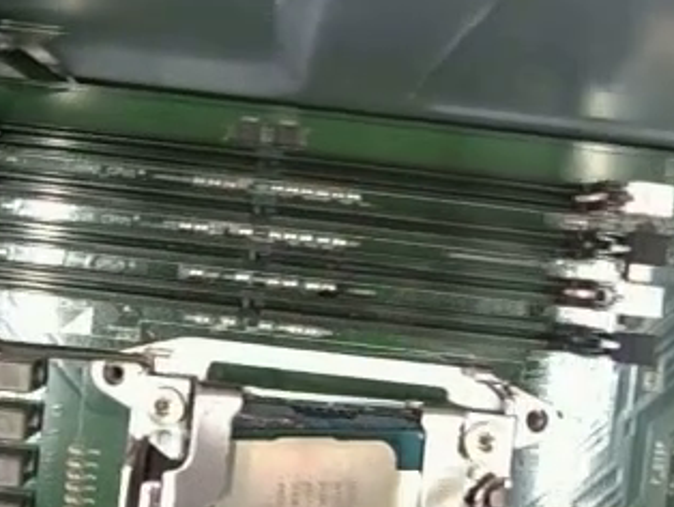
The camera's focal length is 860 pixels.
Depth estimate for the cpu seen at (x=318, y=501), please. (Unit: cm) It's about 18.0cm away.
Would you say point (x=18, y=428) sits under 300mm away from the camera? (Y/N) Y.
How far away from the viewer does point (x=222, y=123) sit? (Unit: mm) Somewhere near 186mm.
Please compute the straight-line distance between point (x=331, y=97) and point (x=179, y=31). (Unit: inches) roughly 1.5in
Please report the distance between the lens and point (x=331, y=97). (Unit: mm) About 183mm from the camera.
